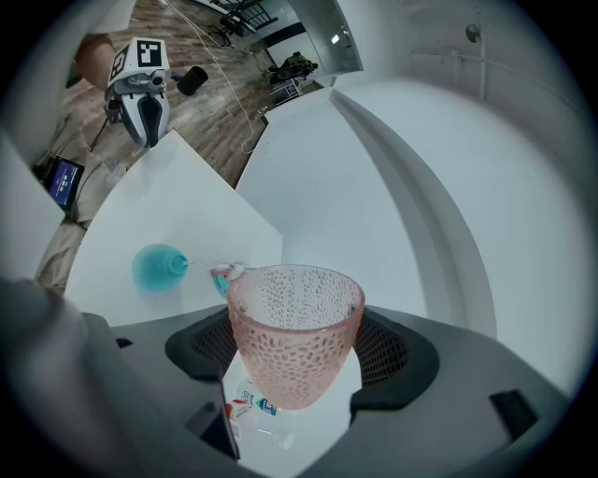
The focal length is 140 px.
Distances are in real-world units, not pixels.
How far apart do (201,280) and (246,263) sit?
16.3cm

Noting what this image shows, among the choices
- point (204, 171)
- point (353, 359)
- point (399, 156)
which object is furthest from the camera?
point (399, 156)

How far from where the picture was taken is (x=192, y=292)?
10.34 inches

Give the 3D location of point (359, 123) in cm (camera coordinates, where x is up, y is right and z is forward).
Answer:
(112.5, 60.1, 110.1)

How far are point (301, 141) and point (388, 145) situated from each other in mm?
882

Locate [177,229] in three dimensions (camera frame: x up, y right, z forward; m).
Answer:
(0.020, -0.267, 0.256)

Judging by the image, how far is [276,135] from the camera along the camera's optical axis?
1.72 m

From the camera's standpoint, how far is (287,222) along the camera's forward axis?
2.681 feet

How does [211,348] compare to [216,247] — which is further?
[216,247]

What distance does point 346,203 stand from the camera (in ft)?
2.34

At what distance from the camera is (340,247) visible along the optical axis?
61.1 centimetres

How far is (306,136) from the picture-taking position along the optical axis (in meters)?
1.33

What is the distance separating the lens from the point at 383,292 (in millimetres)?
451

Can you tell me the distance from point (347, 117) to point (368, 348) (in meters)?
1.95

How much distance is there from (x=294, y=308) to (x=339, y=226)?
60.6 cm

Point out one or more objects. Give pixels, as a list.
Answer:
- bottle (157, 267)
- cup (294, 327)

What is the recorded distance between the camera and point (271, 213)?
91.8cm

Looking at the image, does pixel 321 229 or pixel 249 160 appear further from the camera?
pixel 249 160
